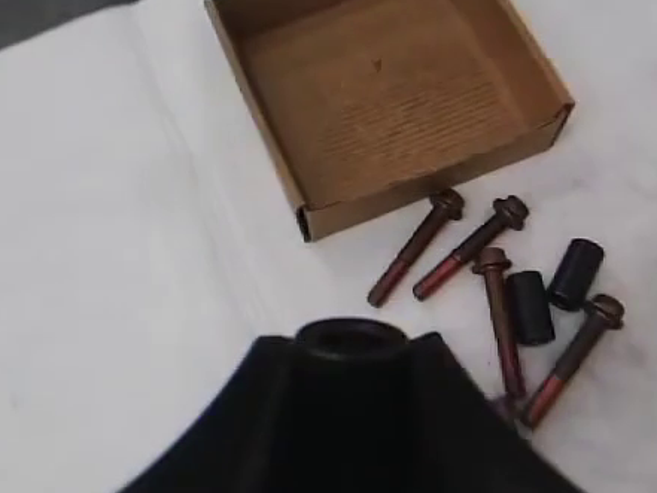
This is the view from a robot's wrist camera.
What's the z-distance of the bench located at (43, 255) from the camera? 40.5 cm
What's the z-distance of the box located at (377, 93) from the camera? 42.7 cm
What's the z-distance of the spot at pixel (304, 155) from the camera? 41.3 cm
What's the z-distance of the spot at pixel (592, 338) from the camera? 35.3 cm
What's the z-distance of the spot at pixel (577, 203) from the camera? 39.1 cm
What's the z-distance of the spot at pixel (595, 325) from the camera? 35.3 cm
